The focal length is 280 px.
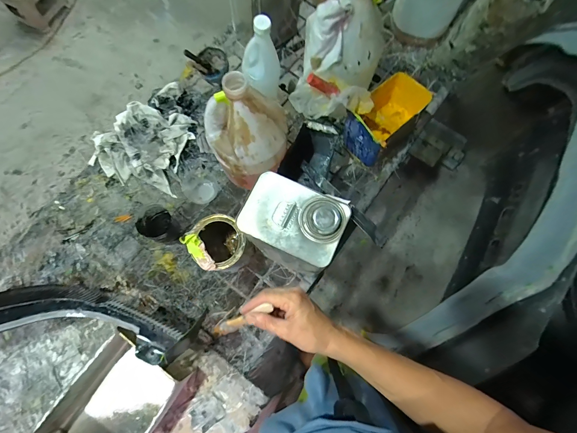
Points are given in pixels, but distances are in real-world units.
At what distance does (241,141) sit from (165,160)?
290 mm

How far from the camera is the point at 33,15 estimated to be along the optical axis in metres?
1.667

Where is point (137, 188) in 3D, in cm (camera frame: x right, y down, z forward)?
(-37.4, -7.1, 69.3)

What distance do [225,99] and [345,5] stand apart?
11.10 inches

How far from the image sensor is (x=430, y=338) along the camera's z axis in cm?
97.3

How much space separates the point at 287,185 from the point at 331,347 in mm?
241

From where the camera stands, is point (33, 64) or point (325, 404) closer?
point (325, 404)

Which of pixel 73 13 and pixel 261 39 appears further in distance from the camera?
pixel 73 13

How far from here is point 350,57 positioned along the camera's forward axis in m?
0.557

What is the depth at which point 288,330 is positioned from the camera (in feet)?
1.211

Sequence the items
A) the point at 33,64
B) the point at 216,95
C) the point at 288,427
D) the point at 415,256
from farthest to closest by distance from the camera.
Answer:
the point at 33,64 → the point at 415,256 → the point at 288,427 → the point at 216,95

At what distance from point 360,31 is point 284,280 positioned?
0.528 meters

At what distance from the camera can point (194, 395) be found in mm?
574

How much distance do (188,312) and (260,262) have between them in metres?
0.195

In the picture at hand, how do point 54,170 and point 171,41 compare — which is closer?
point 54,170

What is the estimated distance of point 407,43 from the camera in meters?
0.773

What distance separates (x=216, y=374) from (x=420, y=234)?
4.075 ft

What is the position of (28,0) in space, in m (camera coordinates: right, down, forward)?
(-1.534, -1.274, 1.646)

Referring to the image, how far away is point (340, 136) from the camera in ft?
2.387

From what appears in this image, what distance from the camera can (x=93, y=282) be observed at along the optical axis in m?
0.640

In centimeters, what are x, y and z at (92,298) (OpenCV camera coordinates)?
(-36.1, 15.0, 51.5)

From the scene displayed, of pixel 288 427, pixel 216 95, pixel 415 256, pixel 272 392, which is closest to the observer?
pixel 216 95

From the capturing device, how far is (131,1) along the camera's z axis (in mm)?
1889
